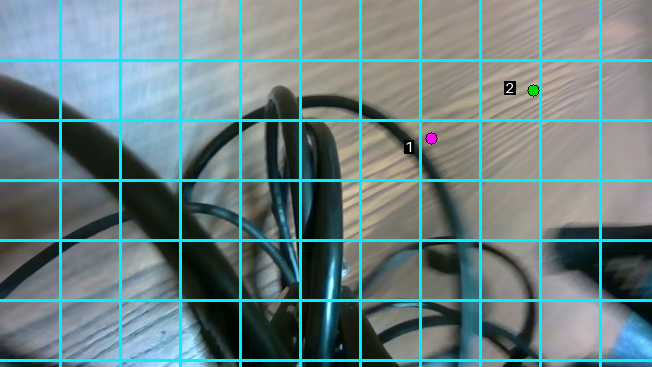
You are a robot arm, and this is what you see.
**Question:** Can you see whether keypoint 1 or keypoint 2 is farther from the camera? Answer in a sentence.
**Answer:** The farther one is keypoint 2.

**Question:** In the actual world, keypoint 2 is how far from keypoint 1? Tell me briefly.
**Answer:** 16.4 cm or so.

